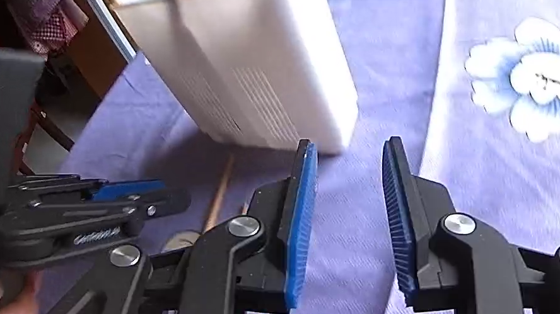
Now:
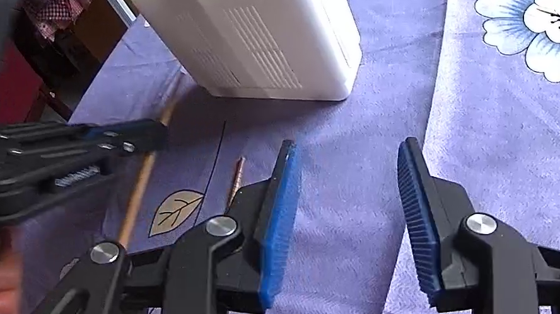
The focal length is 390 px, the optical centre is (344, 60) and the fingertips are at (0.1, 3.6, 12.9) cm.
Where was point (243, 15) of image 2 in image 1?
[251, 76]
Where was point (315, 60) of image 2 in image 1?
[315, 119]
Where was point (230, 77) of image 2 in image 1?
[233, 126]
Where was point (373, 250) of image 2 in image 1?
[366, 292]
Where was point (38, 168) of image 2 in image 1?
[59, 223]
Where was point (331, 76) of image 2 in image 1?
[329, 133]
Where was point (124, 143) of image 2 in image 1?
[146, 207]
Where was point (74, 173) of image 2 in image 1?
[94, 232]
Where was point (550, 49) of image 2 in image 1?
[534, 109]
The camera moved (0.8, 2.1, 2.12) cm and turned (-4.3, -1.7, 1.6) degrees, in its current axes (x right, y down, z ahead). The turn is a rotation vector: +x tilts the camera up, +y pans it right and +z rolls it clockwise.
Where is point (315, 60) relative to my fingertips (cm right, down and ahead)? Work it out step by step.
In image 1: (315, 119)
Lens distortion: small
With the camera's turn undone = (315, 119) rotated by (4.3, 1.7, -1.6) degrees = (328, 90)
Parallax in y = 90 − 60 = 30 px
Pixels from centre = 90 − 60 = 30 px
Depth = (focal length × move down − pixels from centre × move ahead) / parallax = (390 × 2.1 − 30 × 2.12) / 30 = (819 − 63.6) / 30 = 755.4 / 30 = 25.2 cm
Right of the camera = (x − centre x) × depth / focal length = (315 − 344) × 25.2 / 390 = -1.9 cm
Down from the camera = (y − centre y) × depth / focal length = (60 − 60) × 25.2 / 390 = 0.0 cm
From the fingertips = (right, down, depth) − fingertips = (-1.9, 0.0, 25.2) − (0.1, 3.6, 12.9) = (-2.0, -3.6, 12.3) cm
Would closing now pinch that exact spot? no
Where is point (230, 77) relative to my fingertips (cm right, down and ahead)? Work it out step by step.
In image 1: (233, 126)
Lens distortion: too large to triangulate
Depth ≈ 28.6 cm
Right of the camera ≈ -8.6 cm
Down from the camera ≈ 1.3 cm
From the fingertips = (right, down, depth) − fingertips = (-8.6, 1.3, 28.6) − (0.1, 3.6, 12.9) = (-8.7, -2.3, 15.7) cm
Would closing now pinch that exact spot? no
